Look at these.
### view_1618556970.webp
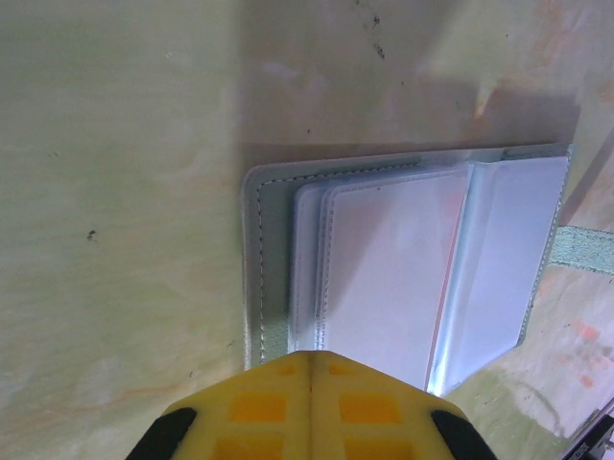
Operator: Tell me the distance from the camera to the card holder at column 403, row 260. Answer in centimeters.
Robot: 11.2 cm
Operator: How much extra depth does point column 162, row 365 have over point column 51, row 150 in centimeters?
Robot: 2.4 cm
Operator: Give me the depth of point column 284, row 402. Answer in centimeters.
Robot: 6.8 cm
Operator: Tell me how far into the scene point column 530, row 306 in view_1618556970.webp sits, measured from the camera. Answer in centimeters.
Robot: 18.8 cm
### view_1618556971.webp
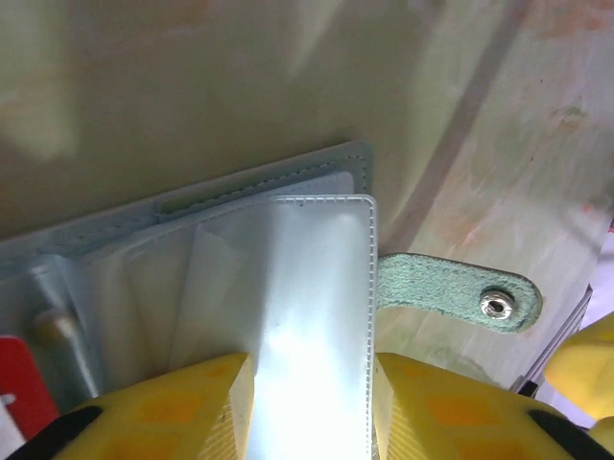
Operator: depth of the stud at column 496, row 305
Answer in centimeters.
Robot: 11.4 cm
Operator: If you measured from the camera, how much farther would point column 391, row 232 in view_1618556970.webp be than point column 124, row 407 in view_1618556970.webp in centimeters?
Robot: 2.0 cm
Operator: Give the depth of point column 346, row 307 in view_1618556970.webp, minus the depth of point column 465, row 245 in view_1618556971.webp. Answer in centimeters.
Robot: -7.1 cm
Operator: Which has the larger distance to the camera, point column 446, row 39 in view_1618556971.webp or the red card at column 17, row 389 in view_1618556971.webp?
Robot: point column 446, row 39 in view_1618556971.webp
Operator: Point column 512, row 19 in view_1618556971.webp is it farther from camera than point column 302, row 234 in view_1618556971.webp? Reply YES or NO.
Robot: YES
